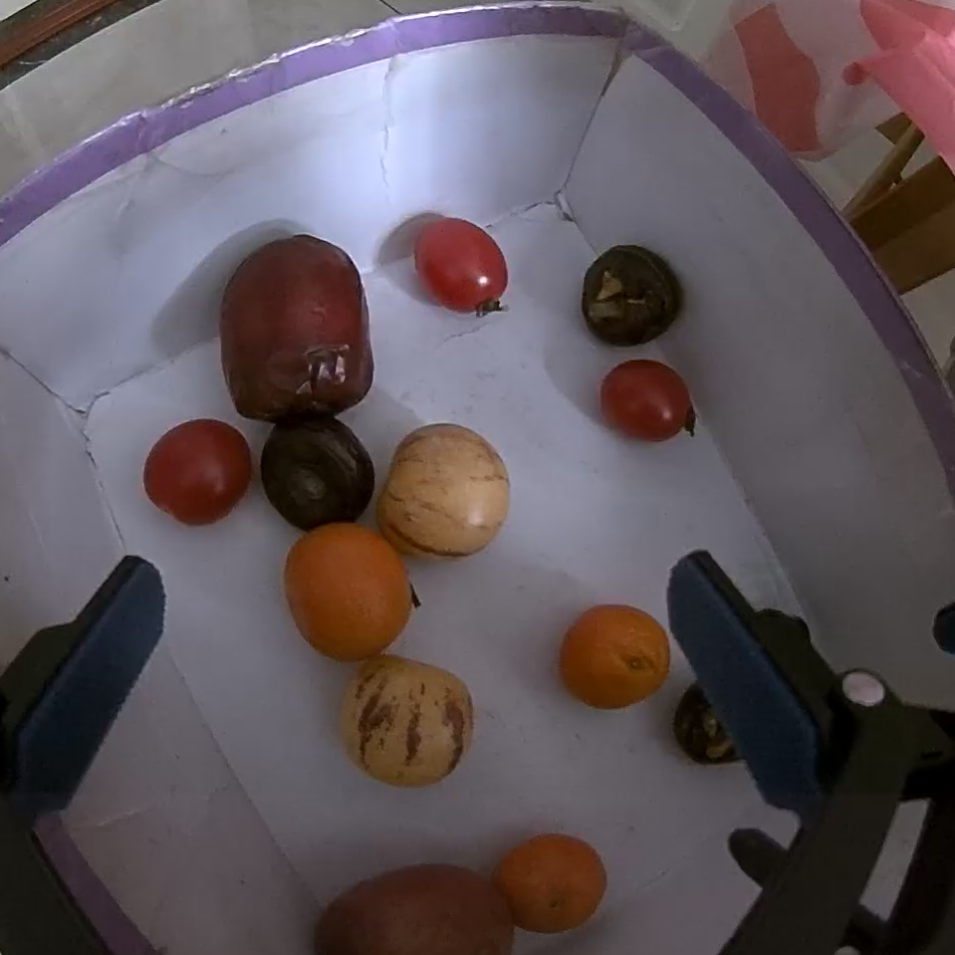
Of the two objects, the dark brown wrinkled fruit at x=296, y=325 and the red fruit at x=196, y=469, the one with the shorter real length is the red fruit.
The answer for where the red fruit at x=196, y=469 is vertically in the image relative to the dark brown wrinkled fruit at x=296, y=325 is down.
To sit at the horizontal centre of the frame, the red fruit at x=196, y=469 should move right.
